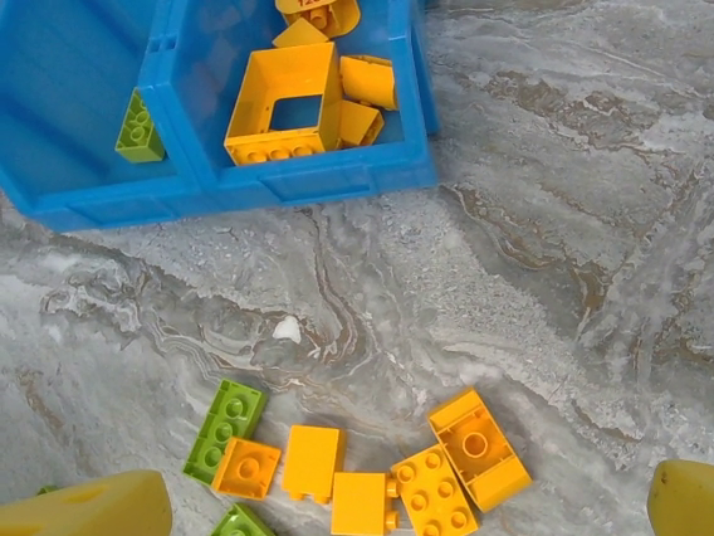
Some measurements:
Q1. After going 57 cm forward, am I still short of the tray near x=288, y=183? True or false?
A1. false

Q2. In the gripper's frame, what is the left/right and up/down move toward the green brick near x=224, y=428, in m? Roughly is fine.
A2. left by 0.12 m, then down by 0.14 m

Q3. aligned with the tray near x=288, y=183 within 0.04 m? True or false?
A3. false

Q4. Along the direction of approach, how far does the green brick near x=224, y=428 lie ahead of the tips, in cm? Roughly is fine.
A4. 18 cm

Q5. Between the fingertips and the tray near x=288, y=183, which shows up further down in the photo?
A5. the fingertips

